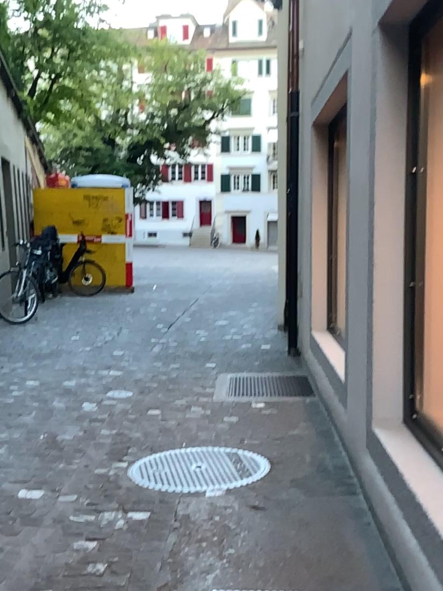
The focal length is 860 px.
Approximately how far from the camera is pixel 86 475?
4.24 m

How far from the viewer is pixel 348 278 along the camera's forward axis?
4.35 metres

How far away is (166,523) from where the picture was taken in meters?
3.56

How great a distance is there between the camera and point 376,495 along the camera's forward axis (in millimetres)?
3517

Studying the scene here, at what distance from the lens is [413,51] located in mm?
3526

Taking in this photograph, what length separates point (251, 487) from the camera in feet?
13.3

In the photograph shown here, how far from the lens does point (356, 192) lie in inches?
164

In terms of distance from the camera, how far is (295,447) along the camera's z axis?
4739 mm

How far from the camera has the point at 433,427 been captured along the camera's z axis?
3.56 metres
